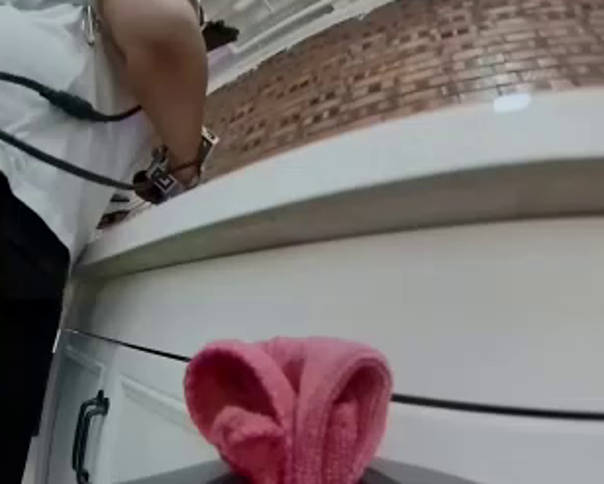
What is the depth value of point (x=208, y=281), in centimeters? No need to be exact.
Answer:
25 cm.
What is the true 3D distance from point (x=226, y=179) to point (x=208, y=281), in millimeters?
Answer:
89 mm.
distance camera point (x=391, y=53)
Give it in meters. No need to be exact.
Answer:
1.11 m.
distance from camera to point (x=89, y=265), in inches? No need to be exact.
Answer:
15 in.
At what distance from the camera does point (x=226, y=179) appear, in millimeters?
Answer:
234 mm.
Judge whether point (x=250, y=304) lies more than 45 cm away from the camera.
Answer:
No.
